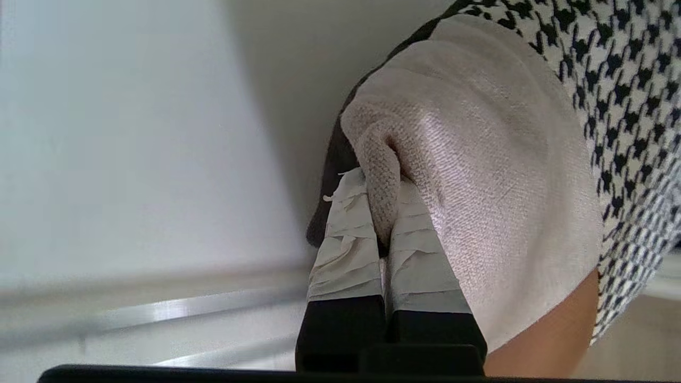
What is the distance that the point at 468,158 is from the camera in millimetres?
165

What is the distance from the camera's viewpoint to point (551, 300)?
249 millimetres

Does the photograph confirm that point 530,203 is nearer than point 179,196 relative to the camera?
Yes

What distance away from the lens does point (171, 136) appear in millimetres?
263

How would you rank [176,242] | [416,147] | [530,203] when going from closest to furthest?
[416,147]
[530,203]
[176,242]

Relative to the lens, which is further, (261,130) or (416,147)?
(261,130)

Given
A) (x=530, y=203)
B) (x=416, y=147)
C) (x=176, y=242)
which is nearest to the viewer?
(x=416, y=147)

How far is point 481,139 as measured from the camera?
173 millimetres

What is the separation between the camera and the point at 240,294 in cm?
29.5

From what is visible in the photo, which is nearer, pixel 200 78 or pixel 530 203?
pixel 530 203

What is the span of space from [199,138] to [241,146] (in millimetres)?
34

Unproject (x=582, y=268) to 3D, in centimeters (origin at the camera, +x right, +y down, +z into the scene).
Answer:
(18.4, 5.5, 26.2)

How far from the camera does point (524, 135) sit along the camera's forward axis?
0.195 meters

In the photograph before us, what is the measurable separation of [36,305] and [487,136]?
11.44 inches

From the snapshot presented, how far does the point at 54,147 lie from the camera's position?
0.221 m

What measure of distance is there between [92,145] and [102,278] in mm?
92

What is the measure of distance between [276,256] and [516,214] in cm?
20.3

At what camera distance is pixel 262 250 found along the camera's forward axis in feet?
1.003

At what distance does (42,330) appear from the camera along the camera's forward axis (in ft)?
0.725

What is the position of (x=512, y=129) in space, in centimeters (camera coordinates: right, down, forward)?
(9.4, -3.7, 18.9)

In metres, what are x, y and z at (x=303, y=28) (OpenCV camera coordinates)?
(-0.035, -0.154, 0.315)

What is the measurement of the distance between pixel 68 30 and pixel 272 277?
0.763 ft
